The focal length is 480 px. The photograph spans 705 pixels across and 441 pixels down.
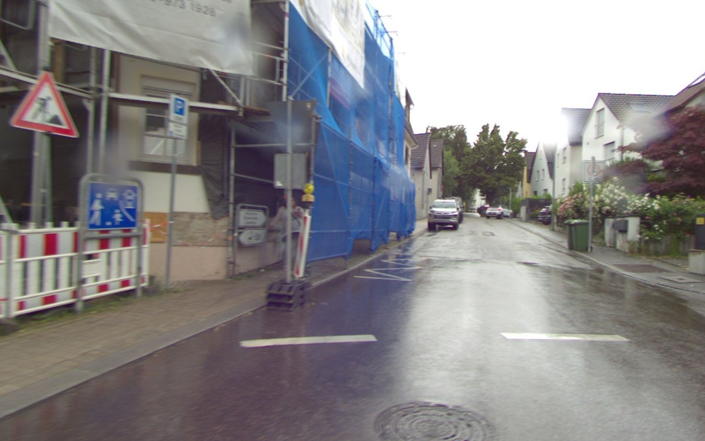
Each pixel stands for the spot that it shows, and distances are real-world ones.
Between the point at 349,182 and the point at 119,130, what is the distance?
4723 mm

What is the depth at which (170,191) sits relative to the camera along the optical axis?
8.55 m

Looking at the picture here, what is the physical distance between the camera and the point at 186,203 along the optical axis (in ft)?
28.5

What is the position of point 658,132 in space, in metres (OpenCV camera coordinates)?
(12.42, -3.45, 19.43)

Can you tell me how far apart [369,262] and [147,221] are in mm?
5678

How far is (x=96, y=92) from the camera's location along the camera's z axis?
7366 millimetres

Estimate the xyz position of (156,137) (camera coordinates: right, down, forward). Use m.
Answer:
(-3.56, -1.45, 8.67)

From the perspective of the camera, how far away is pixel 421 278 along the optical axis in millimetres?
9713

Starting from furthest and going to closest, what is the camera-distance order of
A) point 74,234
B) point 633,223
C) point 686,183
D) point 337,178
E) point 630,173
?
point 630,173
point 686,183
point 633,223
point 337,178
point 74,234

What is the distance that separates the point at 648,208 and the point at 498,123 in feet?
182

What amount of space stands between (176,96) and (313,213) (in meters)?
2.95

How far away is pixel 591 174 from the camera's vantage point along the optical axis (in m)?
20.1

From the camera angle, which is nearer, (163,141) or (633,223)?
(163,141)

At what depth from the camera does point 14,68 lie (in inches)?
245

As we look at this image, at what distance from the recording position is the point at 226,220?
892 cm

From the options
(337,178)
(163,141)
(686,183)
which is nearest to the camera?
(163,141)

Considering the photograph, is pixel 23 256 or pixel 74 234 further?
pixel 74 234

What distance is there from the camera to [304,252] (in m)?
8.35

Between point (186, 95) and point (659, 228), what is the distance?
1500 centimetres

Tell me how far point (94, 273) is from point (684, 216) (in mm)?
16158

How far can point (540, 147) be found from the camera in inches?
2609

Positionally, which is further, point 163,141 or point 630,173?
point 630,173

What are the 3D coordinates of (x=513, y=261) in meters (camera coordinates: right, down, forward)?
(4.38, 1.07, 13.10)
